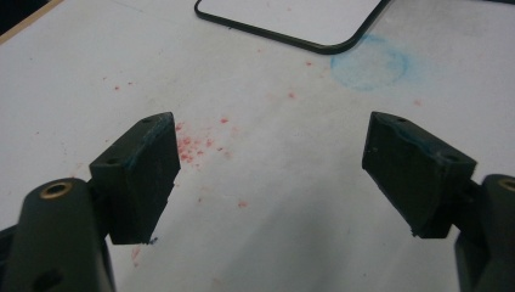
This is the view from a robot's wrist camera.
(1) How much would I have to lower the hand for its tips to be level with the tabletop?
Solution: The tips are 4.0 centimeters up.
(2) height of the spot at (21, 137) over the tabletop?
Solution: It's 0.0 centimeters up.
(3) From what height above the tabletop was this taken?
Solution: The camera is at 12.8 centimeters.
